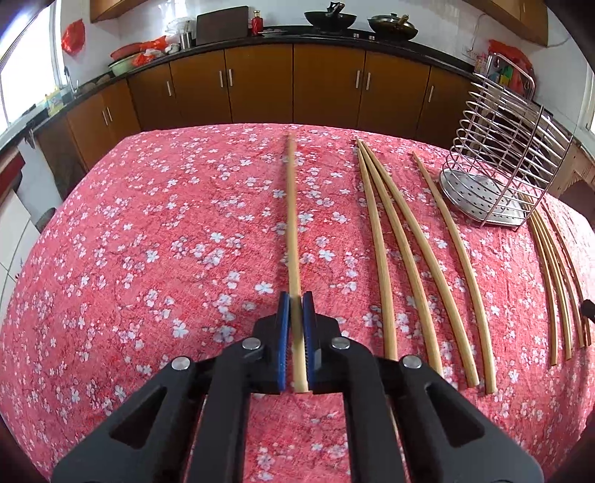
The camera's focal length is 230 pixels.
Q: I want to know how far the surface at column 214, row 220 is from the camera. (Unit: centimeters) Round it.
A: 17
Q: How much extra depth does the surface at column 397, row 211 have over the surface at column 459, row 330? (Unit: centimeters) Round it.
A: 7
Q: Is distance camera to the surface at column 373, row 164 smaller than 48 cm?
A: Yes
